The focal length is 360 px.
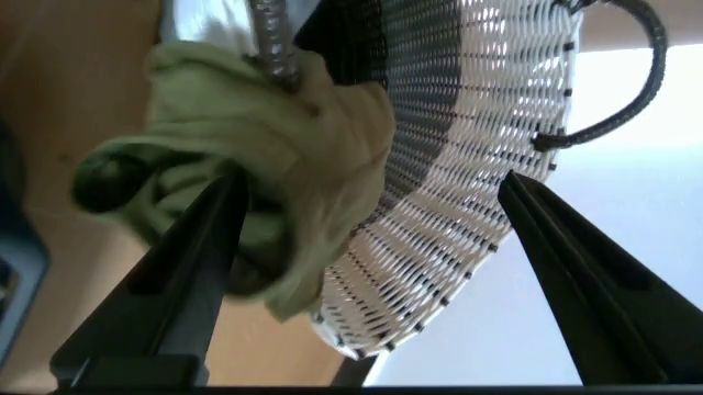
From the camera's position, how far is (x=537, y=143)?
0.37 meters

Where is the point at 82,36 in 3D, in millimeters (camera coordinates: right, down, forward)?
(-377, -227, 486)

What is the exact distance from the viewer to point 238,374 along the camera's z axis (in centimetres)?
71.6

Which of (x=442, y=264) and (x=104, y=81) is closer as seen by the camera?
(x=442, y=264)

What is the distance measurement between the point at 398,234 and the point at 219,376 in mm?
510

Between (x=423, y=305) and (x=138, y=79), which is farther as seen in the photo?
(x=138, y=79)

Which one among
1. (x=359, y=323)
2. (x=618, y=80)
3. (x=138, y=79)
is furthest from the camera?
(x=618, y=80)

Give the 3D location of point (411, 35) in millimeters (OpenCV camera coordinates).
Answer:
(85, -240, 519)

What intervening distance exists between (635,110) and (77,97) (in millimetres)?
668

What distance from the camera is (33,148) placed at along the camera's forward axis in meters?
0.49

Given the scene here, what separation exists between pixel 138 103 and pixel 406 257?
46.3 cm

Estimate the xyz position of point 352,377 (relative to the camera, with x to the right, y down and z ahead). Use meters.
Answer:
(-0.002, 0.416, 0.828)

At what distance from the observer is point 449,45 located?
462 mm

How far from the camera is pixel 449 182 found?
1.447 ft

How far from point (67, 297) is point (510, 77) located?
2.325ft

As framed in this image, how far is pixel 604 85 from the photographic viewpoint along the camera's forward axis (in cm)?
75.5

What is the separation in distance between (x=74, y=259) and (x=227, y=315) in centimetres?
26.7

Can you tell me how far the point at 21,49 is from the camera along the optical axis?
1.508 feet

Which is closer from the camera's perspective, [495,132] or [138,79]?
[495,132]

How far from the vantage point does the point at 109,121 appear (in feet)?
1.73

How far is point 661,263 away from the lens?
1.905ft

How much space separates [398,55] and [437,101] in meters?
0.12

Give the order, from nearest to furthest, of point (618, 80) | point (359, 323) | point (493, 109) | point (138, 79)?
point (359, 323)
point (493, 109)
point (138, 79)
point (618, 80)
